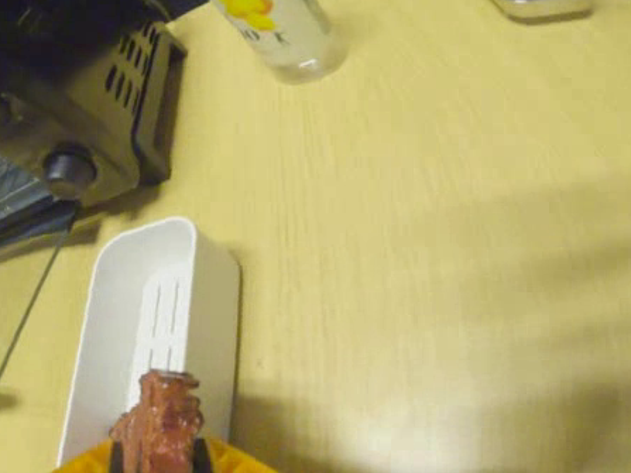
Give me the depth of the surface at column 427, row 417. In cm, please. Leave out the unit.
16

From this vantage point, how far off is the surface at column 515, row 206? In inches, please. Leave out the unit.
8

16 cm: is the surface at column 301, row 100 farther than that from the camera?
yes

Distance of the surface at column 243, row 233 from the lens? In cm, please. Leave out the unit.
25

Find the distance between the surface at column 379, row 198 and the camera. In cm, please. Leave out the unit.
23

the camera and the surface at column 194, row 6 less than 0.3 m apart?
no

